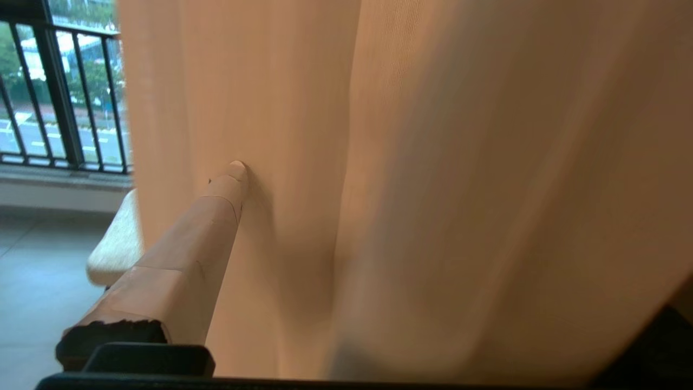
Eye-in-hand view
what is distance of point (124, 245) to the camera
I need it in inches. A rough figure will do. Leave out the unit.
55
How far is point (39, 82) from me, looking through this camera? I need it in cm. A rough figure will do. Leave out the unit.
169
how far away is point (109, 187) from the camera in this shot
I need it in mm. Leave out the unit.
1879
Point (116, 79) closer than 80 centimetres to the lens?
No
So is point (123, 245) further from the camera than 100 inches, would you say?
No
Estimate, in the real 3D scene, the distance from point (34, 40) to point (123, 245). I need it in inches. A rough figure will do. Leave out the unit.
42
